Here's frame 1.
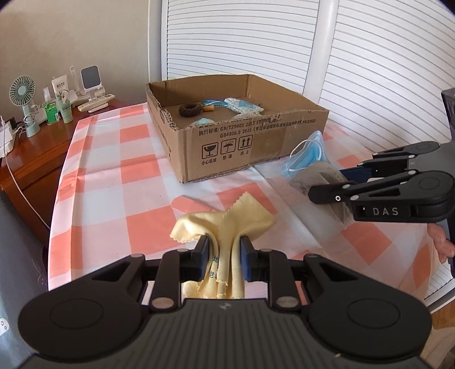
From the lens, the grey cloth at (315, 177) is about 20.6 centimeters away.
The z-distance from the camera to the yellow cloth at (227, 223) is 16.5 centimeters.
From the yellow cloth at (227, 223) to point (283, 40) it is 60.2 centimeters.
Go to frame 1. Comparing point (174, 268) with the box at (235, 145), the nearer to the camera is point (174, 268).
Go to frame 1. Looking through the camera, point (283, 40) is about 49.7 centimeters away.
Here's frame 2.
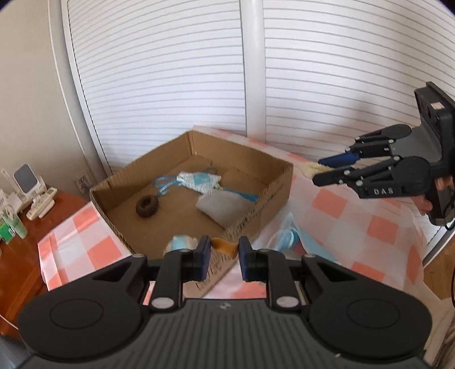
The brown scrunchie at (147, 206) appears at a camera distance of 34.5 centimeters.
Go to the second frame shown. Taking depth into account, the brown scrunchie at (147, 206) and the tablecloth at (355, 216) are 36.0 centimeters apart.
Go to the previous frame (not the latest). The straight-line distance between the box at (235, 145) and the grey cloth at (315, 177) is 10.4 centimeters.
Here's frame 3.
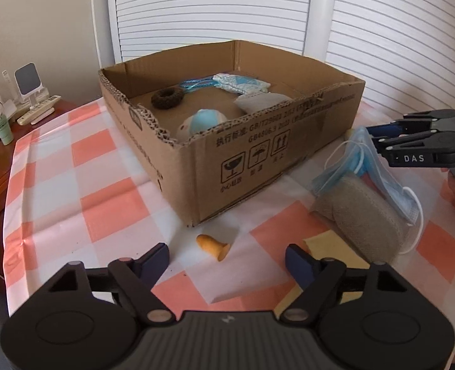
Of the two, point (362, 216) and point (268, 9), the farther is point (268, 9).
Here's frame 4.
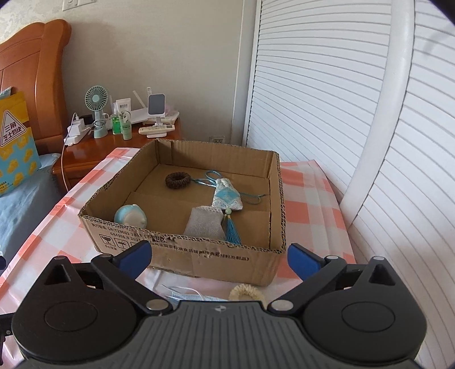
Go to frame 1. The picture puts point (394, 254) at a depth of 19.1 centimeters.
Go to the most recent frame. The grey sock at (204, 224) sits 28.9 centimeters from the camera.
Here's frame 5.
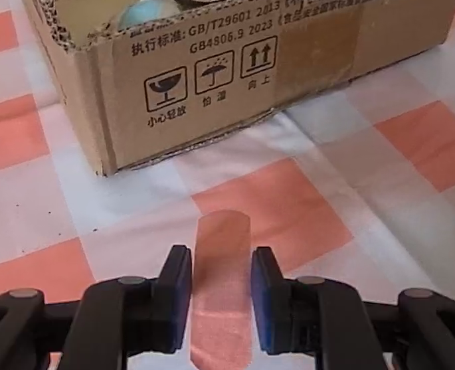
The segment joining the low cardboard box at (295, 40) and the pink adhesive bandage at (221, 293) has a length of 13.8 centimeters.
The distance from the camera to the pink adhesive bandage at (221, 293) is 14.9 centimeters.
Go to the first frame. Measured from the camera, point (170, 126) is 21.5 centimeters away.
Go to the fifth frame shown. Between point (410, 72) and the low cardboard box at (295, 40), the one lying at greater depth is point (410, 72).
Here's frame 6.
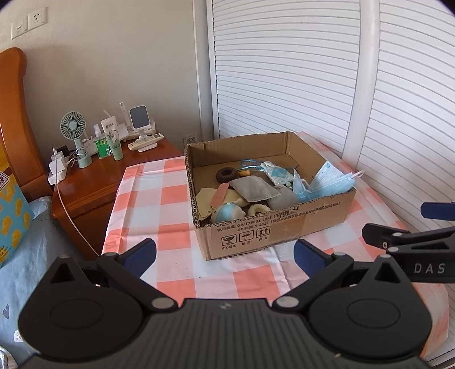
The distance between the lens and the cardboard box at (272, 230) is 28.9 centimeters.
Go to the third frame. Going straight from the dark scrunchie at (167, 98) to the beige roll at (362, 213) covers 24.6 centimeters.
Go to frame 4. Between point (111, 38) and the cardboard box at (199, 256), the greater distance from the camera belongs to point (111, 38).
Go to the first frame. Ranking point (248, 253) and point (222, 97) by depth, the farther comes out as point (222, 97).
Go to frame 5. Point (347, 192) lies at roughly 23.4 centimeters from the camera.
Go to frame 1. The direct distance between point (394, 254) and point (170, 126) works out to 30.6 centimeters.
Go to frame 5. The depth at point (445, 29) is 30.1 centimeters.
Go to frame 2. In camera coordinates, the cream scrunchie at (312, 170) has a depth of 25.1 centimeters.
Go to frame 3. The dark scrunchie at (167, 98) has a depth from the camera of 26.8 centimeters.
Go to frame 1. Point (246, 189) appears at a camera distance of 26.6 centimeters.
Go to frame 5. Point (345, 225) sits 22.3 centimeters from the camera.
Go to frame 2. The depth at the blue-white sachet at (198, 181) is 36.6 centimeters.
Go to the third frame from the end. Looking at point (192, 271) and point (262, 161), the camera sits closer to point (192, 271).
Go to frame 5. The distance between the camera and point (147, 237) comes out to 21.8 centimeters.
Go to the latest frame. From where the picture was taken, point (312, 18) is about 41.4 centimeters away.
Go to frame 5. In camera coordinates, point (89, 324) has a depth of 8.5 centimeters.
